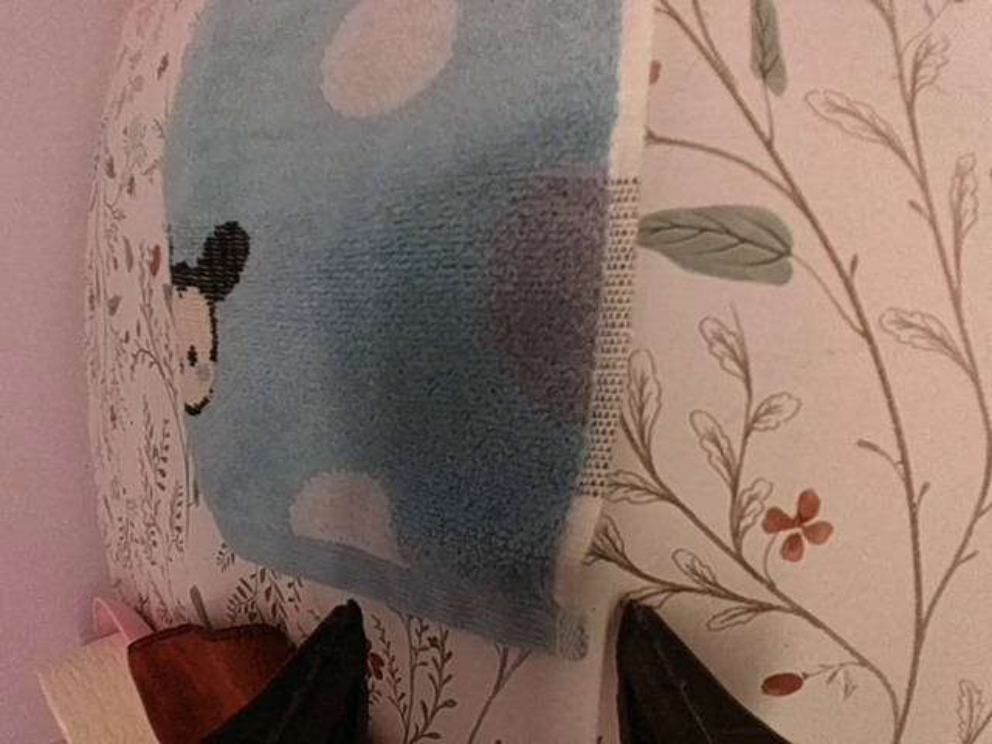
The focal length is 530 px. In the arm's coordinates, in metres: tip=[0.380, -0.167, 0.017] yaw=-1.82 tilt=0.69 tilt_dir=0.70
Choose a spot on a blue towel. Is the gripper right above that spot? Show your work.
Blue towel: at (400, 177)
Where the gripper would land: (533, 600)
Gap right in the picture ≈ -0.033 m
Gap up in the picture ≈ 0.094 m
Picture right, in the arm's axes = (cos(yaw), sin(yaw)) = (cos(-1.82), sin(-1.82)) = (-0.247, -0.969)
Picture up, in the arm's axes = (-sin(yaw), cos(yaw)) = (0.969, -0.247)
Move = gap right × picture right + gap up × picture up = -0.033 × (-0.247, -0.969) + 0.094 × (0.969, -0.247) = (0.099, 0.009) m
Goal = tip + move = (0.380, -0.167) + (0.099, 0.009) = (0.479, -0.158) m
Length of the move = √(0.099² + 0.009²) = 0.099 m
Lined up (within 0.02 m)? 0.099 ≥ 0.02, so no
